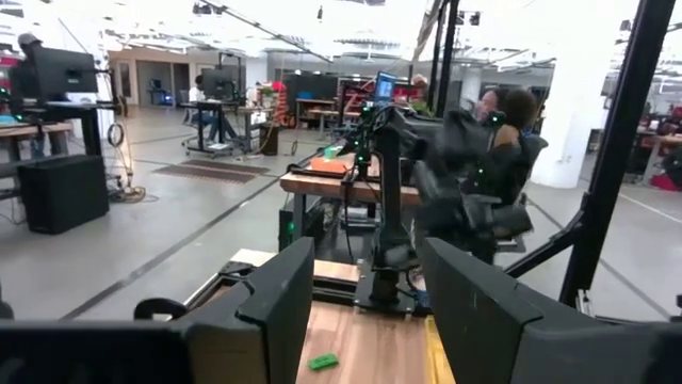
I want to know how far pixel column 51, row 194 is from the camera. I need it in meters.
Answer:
~2.83 m
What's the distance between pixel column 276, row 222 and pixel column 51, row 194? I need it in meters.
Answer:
~1.88 m
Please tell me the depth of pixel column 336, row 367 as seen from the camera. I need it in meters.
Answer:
~0.58 m
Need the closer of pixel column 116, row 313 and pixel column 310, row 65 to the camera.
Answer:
pixel column 116, row 313
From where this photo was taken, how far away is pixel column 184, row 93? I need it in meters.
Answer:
~5.69 m
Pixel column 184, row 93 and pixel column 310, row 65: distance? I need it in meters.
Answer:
~2.17 m
